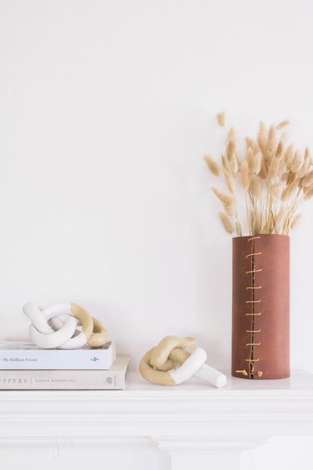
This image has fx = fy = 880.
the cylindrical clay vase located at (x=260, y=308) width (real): 69 mm.
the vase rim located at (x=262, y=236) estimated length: 71 mm.
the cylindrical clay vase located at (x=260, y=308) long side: 181 mm.
